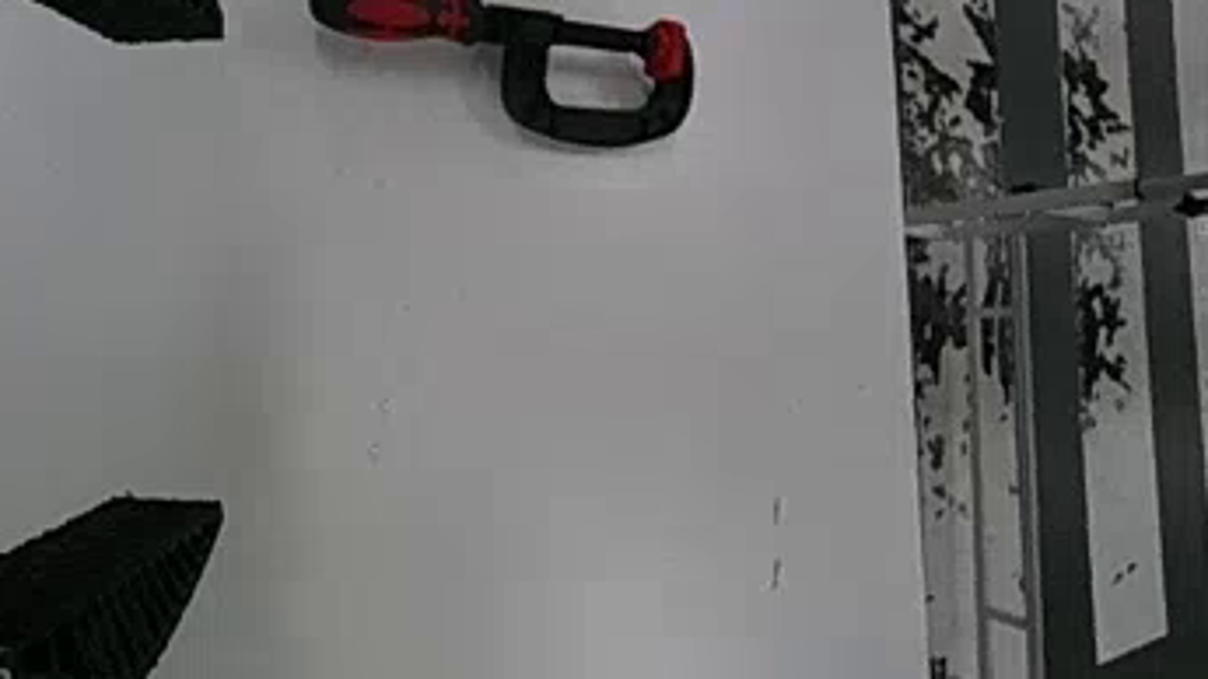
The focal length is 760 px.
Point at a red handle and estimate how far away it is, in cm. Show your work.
Position in the image: (365, 5)
Opposite edges: (312, 6), (484, 12)
Apparent size = sqrt((484 - 312)^2 + (12 - 6)^2) = 172 px
Actual size: about 7.5 cm
Depth = focal length * actual size / apparent size = 760 * 7.5 / 172 = 33.1 cm
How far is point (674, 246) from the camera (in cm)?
42.3
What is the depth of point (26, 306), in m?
0.28
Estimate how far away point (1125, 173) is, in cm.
225.4
